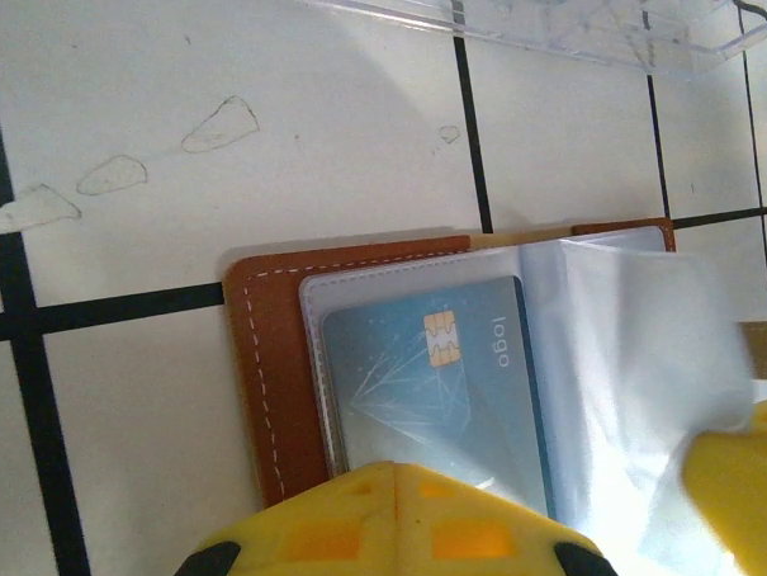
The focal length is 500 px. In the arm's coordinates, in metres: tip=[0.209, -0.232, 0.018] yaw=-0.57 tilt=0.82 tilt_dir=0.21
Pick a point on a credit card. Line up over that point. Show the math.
Credit card: pixel (422, 382)
Where the gripper would land: (356, 478)
Gap right in the image ≈ 0.013 m
Gap up in the image ≈ 0.019 m
Image right, in the arm's axes = (cos(yaw), sin(yaw)) = (cos(-0.57), sin(-0.57)) = (0.842, -0.540)
Image up, in the arm's axes = (-sin(yaw), cos(yaw)) = (0.540, 0.842)
Move = gap right × image right + gap up × image up = 0.013 × (0.842, -0.540) + 0.019 × (0.540, 0.842) = (0.021, 0.009) m
Target = tip + move = (0.209, -0.232) + (0.021, 0.009) = (0.230, -0.223) m
Length of the move = √(0.021² + 0.009²) = 0.023 m
Lined up before moving (within 0.02 m)? 0.023 ≥ 0.02, so no
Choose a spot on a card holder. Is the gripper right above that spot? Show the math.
Card holder: pixel (264, 382)
Where the gripper would land: (356, 478)
Gap right in the image ≈ -0.021 m
Gap up in the image ≈ 0.020 m
Image right, in the arm's axes = (cos(yaw), sin(yaw)) = (cos(-0.57), sin(-0.57)) = (0.842, -0.540)
Image up, in the arm's axes = (-sin(yaw), cos(yaw)) = (0.540, 0.842)
Move = gap right × image right + gap up × image up = -0.021 × (0.842, -0.540) + 0.020 × (0.540, 0.842) = (-0.007, 0.028) m
Target = tip + move = (0.209, -0.232) + (-0.007, 0.028) = (0.202, -0.204) m
Length of the move = √((-0.007)² + 0.028²) = 0.029 m
Lined up (within 0.02 m)? 0.029 ≥ 0.02, so no
